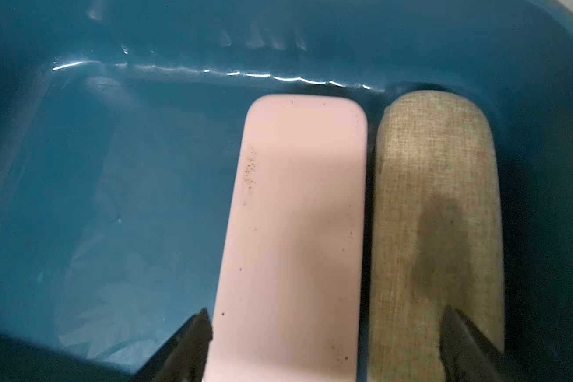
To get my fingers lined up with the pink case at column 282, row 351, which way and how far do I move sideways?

Left: 1.7 centimeters.

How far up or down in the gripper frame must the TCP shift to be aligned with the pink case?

Down: 4.3 centimeters.

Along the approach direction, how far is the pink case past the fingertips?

2.2 centimeters.

